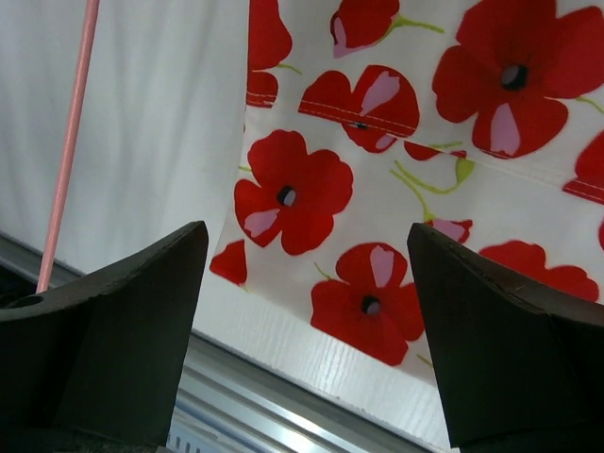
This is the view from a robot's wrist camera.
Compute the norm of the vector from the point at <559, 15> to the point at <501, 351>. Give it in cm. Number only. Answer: 12.8
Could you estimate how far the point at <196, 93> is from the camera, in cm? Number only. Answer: 21.9
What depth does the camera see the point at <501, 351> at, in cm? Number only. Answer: 8.0
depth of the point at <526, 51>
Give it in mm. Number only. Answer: 142
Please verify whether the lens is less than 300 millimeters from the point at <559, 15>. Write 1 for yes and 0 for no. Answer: 1
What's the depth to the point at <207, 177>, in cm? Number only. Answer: 22.7
